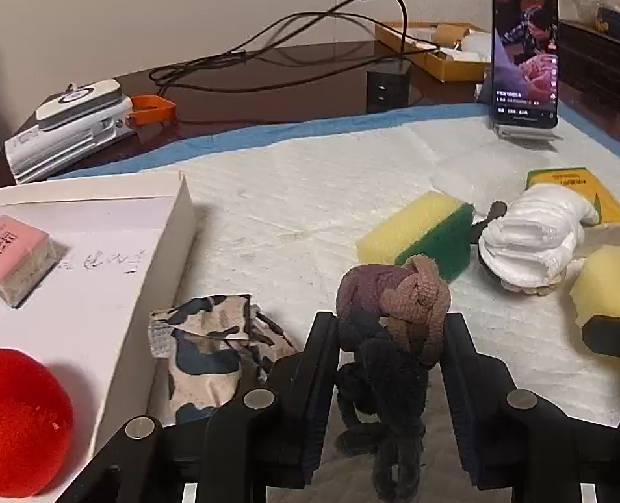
Find the depth of point x=324, y=118. A rough figure will do.
Answer:
384 mm
For point x=392, y=349 and point x=65, y=296, whose distance to the camera is larger?
Answer:
point x=65, y=296
Depth estimate for point x=121, y=99, please. A rough figure will do.
Answer:
366 mm
So which is further, point x=72, y=299 or point x=466, y=370?
Answer:
point x=72, y=299
Report the depth value at point x=387, y=347. A rough figure will do.
Answer:
110 mm
